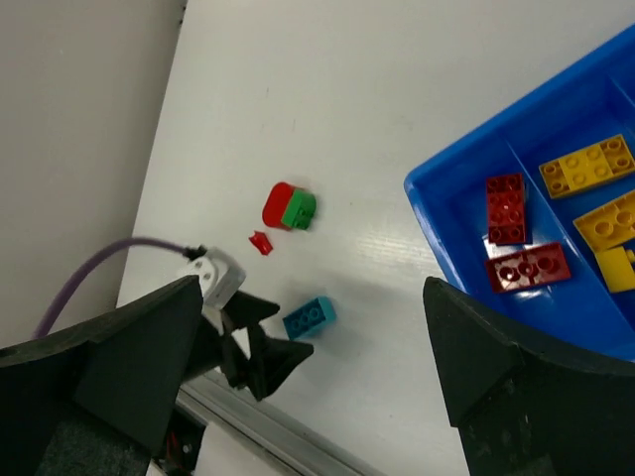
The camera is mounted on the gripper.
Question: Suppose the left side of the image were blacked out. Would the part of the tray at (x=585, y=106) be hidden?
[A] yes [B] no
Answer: [B]

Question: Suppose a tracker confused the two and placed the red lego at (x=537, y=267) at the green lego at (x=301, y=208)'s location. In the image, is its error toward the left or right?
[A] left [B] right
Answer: [A]

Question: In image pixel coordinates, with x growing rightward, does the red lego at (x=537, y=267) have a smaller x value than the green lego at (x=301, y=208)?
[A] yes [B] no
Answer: [B]

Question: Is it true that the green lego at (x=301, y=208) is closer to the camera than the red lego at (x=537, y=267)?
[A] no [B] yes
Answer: [A]

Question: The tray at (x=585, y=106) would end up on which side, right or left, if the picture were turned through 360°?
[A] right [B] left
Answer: [A]

